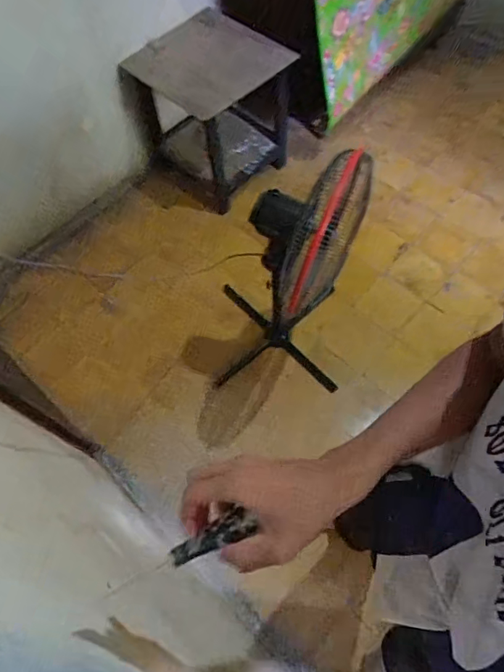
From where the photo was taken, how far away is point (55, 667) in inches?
14.10

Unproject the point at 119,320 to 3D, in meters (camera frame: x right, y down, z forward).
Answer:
(-0.502, -0.058, 1.779)

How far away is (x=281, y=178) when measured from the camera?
2331 mm

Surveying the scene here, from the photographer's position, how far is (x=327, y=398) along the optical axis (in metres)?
1.734

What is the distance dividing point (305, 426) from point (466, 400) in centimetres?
132.0

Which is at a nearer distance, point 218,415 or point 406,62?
point 218,415

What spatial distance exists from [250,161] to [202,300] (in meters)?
0.768

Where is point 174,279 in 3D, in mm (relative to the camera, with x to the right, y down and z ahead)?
(-320, -235, 1940)

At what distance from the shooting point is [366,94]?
7.325ft

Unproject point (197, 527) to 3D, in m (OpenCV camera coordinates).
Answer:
(-0.047, 0.162, 0.399)

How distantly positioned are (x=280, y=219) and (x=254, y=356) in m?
0.695

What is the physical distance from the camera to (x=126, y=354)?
68.31 inches

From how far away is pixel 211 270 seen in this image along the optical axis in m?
1.812

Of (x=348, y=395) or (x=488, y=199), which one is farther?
(x=488, y=199)

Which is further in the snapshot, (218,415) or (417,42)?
(417,42)

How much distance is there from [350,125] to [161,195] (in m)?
1.017

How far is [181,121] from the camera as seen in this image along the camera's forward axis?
1867 mm

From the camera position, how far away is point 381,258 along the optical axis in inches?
82.34

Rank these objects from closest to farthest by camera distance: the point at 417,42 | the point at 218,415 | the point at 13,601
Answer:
the point at 13,601 < the point at 218,415 < the point at 417,42

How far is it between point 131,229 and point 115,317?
50.7cm

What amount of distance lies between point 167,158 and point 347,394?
1244 mm

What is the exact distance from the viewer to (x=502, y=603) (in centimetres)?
37.6

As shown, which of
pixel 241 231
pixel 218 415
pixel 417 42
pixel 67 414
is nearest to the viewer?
pixel 67 414
